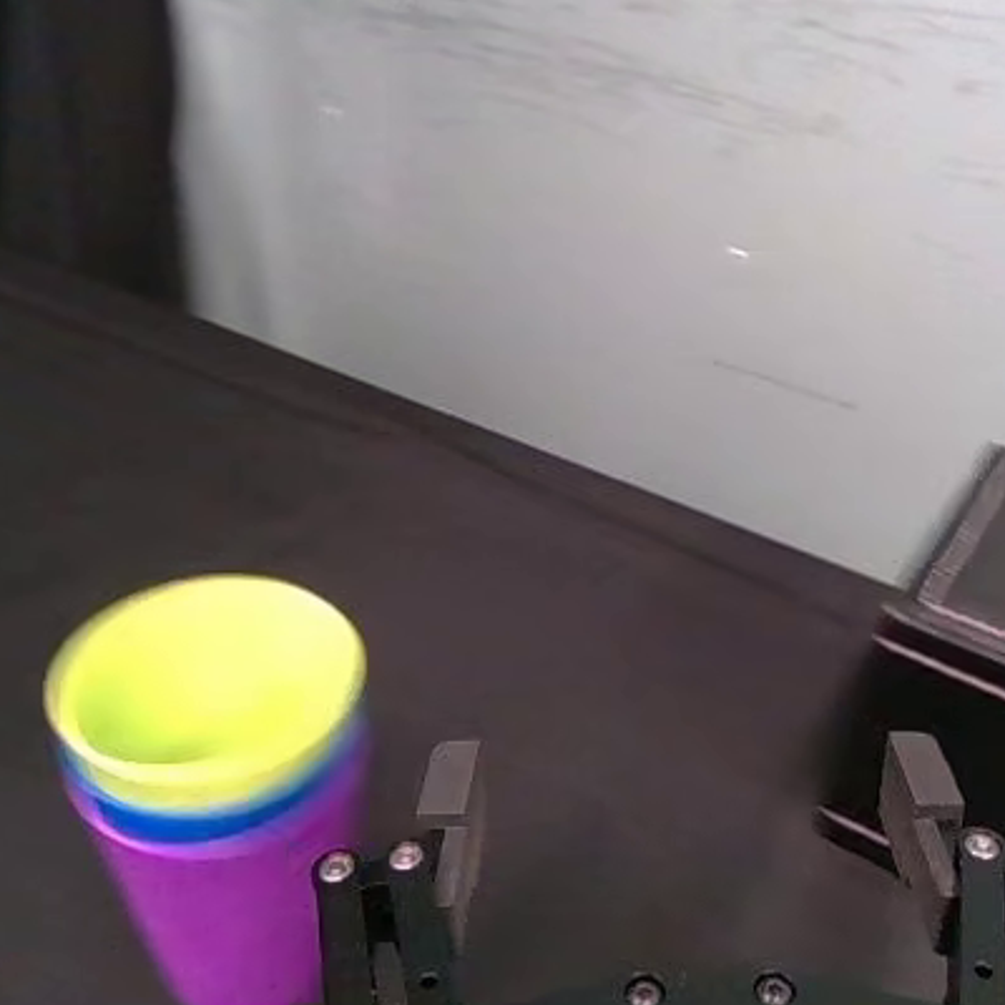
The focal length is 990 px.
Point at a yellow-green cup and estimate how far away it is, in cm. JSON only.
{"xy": [199, 692], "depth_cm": 24.1}
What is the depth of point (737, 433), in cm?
75.9
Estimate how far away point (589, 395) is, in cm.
82.2
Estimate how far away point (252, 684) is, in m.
0.243
